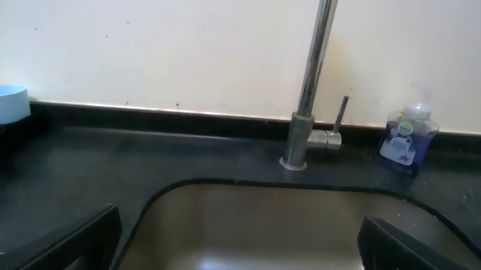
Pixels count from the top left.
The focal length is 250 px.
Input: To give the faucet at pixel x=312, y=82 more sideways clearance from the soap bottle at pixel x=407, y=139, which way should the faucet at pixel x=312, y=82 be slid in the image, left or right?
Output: left
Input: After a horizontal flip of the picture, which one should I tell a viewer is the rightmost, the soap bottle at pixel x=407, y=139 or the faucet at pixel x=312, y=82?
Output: the faucet
